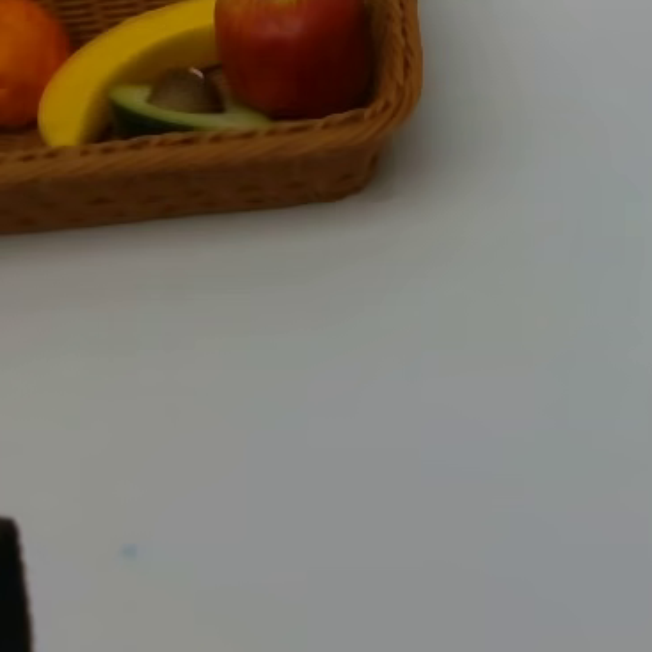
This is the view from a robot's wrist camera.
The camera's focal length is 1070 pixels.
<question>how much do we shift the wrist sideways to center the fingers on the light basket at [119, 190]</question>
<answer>5.8 inches to the left, more or less.</answer>
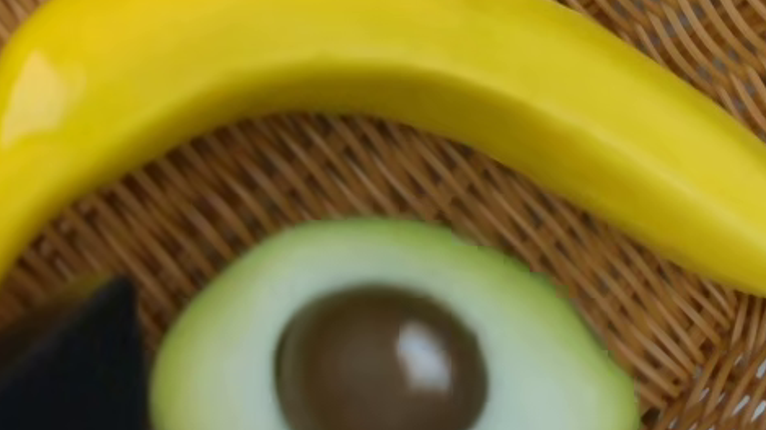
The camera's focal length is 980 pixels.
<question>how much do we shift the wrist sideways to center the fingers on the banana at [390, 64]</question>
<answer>1.0 inches to the left, more or less.</answer>
